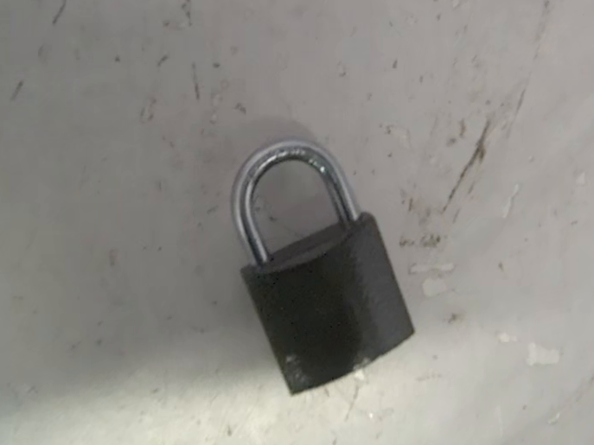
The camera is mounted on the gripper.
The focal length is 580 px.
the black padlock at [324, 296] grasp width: 32 millimeters.
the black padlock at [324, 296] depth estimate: 126 millimeters.
